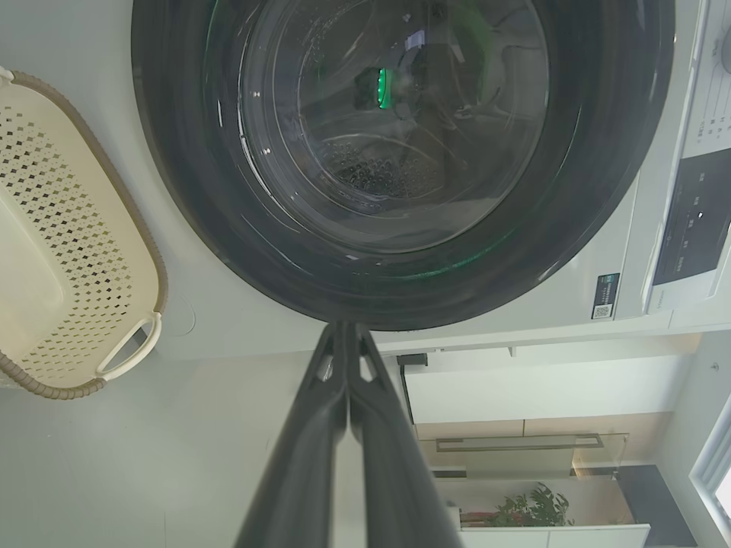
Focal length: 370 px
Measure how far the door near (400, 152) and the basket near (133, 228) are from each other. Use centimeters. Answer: 29.2cm
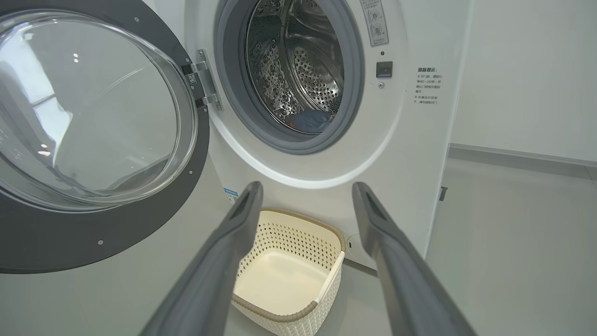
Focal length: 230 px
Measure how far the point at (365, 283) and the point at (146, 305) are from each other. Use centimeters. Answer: 53.4cm
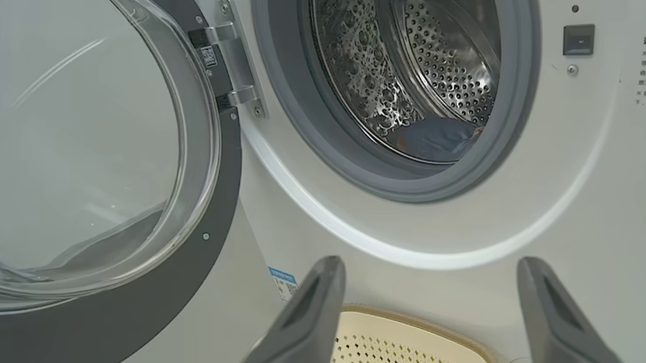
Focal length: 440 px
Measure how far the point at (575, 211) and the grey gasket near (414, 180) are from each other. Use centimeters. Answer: 16.8cm
